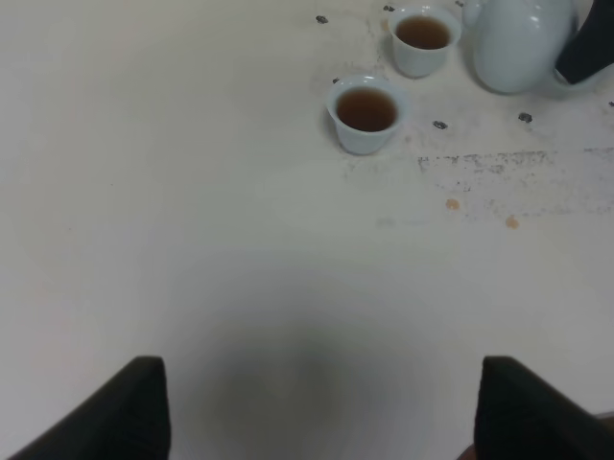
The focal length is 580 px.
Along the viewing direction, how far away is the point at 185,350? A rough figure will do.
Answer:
Approx. 339 millimetres.
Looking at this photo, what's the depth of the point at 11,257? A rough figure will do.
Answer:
Approx. 364 millimetres.
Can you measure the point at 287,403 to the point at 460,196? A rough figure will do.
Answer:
Approx. 189 millimetres.
